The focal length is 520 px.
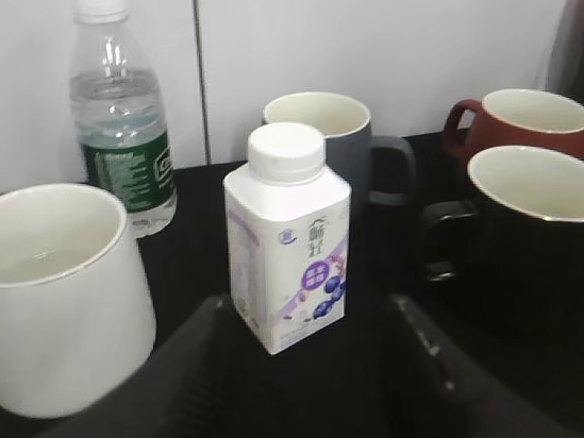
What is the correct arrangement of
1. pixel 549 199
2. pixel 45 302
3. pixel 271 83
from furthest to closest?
pixel 271 83, pixel 549 199, pixel 45 302

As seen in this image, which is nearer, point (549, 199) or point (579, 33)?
point (549, 199)

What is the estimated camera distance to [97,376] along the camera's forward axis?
266mm

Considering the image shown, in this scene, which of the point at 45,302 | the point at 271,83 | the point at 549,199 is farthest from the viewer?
the point at 271,83

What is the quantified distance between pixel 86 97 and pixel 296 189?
0.510ft

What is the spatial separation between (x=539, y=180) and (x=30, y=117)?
370 millimetres

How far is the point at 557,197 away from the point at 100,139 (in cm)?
29.0

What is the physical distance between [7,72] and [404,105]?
13.49 inches

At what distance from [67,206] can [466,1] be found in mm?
391

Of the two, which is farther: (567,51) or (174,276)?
(567,51)

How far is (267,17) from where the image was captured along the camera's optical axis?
1.381ft

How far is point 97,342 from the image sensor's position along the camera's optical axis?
0.255m

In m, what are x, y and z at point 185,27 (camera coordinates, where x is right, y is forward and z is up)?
(-0.083, 0.404, 0.150)

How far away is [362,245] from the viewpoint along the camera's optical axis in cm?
38.0

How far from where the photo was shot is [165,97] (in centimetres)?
42.7

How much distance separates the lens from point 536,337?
0.316m

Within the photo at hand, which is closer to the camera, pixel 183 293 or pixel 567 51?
pixel 183 293

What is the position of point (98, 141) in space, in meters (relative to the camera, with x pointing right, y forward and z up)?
(-0.123, 0.333, 0.049)

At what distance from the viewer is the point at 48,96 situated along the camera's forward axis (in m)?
0.399

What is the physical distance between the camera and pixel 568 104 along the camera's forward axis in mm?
405

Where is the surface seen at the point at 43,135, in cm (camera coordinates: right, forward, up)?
(-19.6, 41.3, 6.6)

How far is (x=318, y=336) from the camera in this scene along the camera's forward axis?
311 mm

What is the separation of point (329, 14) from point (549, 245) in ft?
0.866
